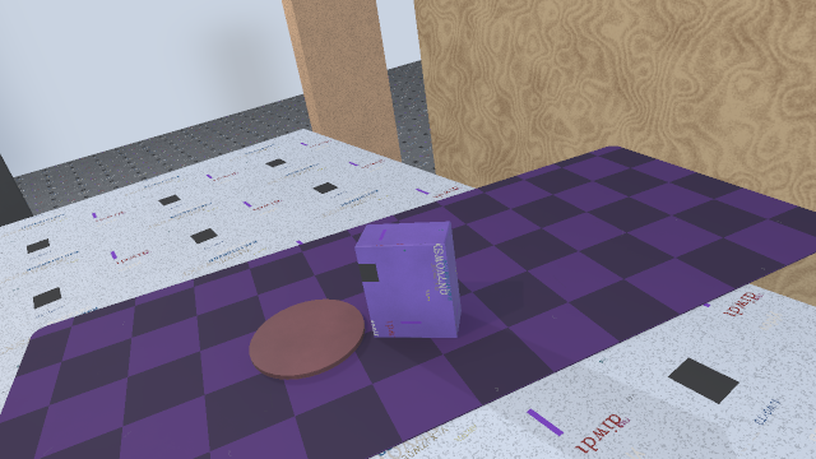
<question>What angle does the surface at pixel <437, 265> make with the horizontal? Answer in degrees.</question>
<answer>90°</answer>
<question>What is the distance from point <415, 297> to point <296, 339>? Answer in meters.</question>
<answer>0.11m</answer>
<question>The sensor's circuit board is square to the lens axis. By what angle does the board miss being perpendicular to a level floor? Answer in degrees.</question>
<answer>28°</answer>
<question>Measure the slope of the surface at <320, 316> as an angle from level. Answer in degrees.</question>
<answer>0°</answer>
